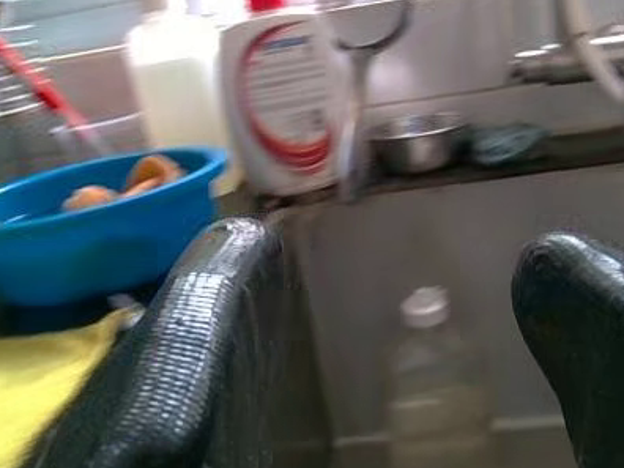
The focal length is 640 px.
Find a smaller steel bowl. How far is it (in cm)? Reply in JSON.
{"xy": [413, 144], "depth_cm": 46.8}
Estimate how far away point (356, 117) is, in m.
0.478
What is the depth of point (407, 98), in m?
0.512
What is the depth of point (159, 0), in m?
0.479
